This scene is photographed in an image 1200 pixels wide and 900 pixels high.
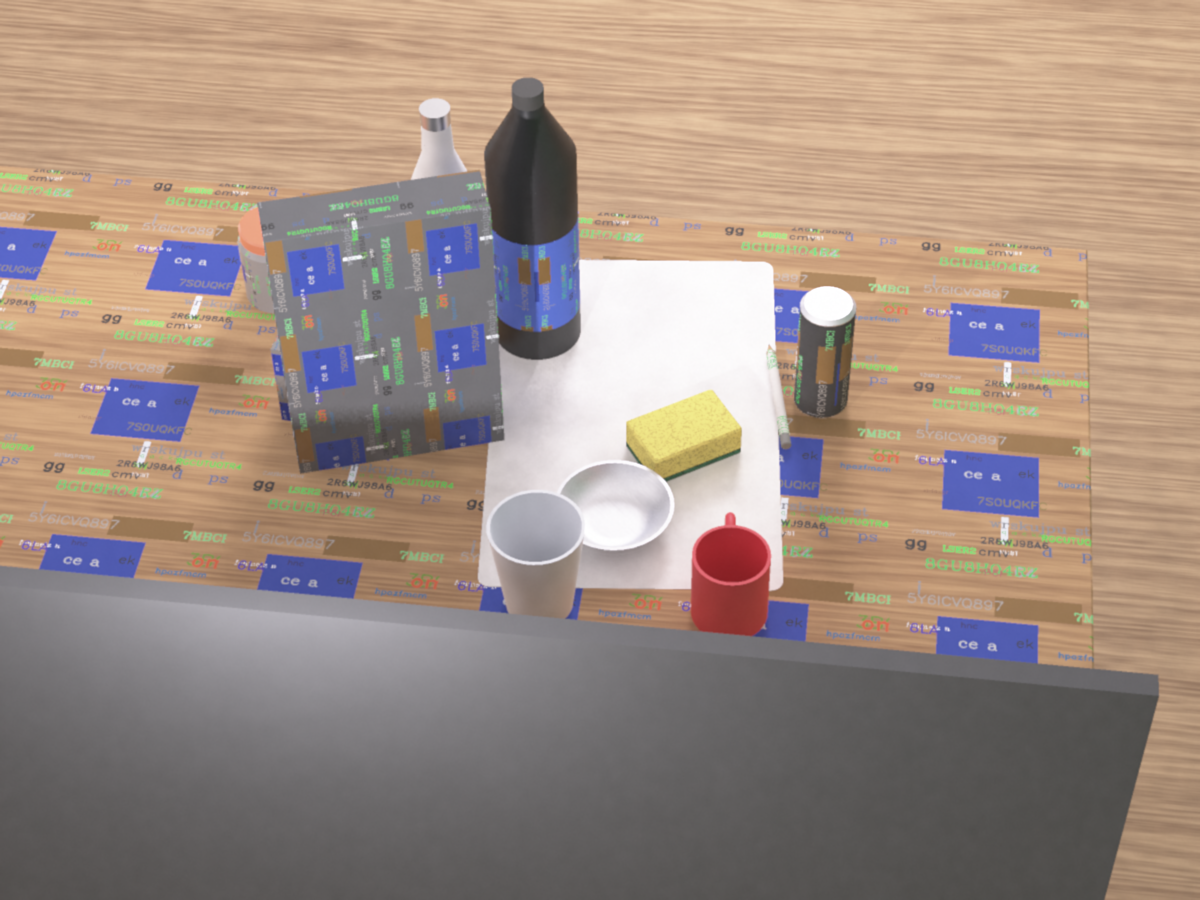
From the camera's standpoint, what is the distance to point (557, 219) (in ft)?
7.36

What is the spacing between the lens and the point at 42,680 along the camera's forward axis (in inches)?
76.31

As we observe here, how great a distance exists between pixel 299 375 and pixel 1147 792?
1214 millimetres

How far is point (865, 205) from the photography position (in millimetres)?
3516

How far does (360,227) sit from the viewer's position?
2.06 m

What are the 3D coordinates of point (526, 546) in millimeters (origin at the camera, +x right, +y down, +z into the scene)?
(-67, 88, 2147)

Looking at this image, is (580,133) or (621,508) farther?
(580,133)

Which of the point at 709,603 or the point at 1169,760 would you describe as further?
the point at 1169,760

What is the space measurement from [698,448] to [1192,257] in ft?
4.73

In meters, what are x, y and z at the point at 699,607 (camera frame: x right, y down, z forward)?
(0.089, 0.141, 2.110)

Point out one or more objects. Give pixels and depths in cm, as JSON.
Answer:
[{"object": "can", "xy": [824, 352], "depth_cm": 223.9}, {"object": "bowl", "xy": [619, 504], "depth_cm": 223.2}]

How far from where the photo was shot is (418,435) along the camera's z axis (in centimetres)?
226.4

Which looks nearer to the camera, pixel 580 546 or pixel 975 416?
pixel 580 546

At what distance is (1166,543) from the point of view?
10.038 feet

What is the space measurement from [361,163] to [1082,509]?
167.0cm

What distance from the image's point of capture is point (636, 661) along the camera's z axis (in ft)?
5.96

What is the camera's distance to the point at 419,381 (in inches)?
87.08

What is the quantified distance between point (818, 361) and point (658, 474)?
0.614 feet
